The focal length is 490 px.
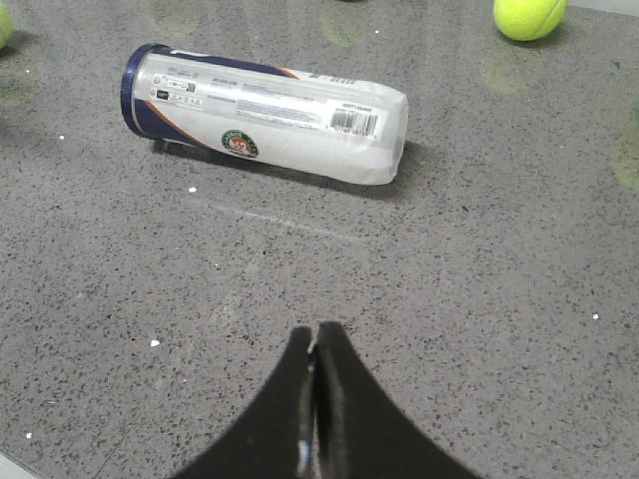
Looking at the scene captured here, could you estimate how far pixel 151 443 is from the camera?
26.6 centimetres

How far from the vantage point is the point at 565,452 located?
25.6cm

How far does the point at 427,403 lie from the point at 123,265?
22.0cm

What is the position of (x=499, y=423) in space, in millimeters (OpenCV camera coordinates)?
(98, 105, 266)

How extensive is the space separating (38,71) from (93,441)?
16.03 inches

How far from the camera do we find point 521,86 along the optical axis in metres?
0.468

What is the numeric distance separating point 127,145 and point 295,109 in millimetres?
171

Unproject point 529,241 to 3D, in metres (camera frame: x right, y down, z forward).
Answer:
(0.149, 0.010, 0.346)

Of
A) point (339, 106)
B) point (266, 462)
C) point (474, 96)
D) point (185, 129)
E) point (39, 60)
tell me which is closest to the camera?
point (266, 462)

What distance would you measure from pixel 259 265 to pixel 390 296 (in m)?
0.092

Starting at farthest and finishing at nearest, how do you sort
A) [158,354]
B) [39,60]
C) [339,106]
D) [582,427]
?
[39,60], [339,106], [158,354], [582,427]

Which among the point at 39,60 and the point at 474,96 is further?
the point at 39,60

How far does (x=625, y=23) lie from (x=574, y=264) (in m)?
0.362

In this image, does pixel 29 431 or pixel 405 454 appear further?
pixel 29 431

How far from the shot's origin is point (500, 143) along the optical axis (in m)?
0.415

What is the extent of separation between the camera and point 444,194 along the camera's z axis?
0.379 metres

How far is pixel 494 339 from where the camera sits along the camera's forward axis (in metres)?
0.298

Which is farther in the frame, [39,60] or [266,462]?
[39,60]

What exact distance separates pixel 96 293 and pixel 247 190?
0.132 meters

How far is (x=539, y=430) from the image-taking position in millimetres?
263

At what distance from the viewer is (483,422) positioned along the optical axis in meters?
0.267

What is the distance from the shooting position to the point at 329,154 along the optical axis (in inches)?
13.73

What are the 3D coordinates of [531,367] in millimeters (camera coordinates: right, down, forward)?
(124, 81, 286)
